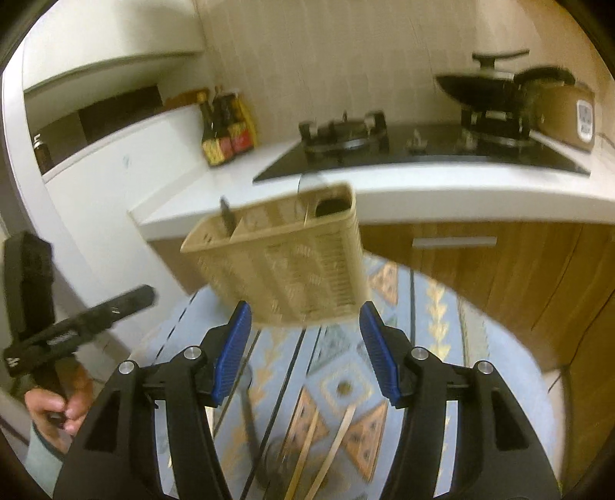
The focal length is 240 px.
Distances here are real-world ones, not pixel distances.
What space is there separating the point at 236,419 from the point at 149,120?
2.418 feet

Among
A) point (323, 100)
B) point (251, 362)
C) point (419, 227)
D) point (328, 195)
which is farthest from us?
point (323, 100)

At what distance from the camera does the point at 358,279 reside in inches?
9.05

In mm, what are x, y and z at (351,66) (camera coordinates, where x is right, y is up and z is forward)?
(151, 620, 609)

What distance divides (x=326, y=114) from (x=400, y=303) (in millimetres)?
737

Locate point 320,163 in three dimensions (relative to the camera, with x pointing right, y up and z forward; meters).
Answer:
(0.026, 0.163, 0.420)

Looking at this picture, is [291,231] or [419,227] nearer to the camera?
[291,231]

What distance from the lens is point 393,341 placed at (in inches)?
3.22

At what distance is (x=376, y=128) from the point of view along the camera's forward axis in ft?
1.658

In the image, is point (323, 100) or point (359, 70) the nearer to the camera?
point (359, 70)

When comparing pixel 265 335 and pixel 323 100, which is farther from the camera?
pixel 323 100

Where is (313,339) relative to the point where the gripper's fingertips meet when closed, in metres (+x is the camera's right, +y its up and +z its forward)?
(0.006, -0.067, 0.134)

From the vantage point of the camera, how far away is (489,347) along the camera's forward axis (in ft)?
0.580

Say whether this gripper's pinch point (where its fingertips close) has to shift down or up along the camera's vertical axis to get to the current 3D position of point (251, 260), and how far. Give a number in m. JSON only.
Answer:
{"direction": "up", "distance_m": 0.028}

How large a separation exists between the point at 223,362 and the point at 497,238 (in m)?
0.384

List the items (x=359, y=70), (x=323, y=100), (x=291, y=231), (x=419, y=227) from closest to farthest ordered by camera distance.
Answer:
(x=291, y=231), (x=419, y=227), (x=359, y=70), (x=323, y=100)

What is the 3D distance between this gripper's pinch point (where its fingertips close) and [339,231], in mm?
86

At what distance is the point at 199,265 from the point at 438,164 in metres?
0.359

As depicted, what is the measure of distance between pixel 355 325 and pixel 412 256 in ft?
0.520

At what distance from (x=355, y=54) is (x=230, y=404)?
93.8 centimetres

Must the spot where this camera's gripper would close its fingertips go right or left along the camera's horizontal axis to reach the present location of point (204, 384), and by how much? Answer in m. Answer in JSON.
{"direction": "left", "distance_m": 0.033}

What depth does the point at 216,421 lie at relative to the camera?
200 millimetres

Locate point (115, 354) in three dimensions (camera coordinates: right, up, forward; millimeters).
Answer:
(-618, -331, 520)

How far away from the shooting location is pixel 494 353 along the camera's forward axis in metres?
0.170

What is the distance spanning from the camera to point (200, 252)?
0.728 ft

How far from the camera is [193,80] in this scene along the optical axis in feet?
2.386

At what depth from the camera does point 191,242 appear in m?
0.243
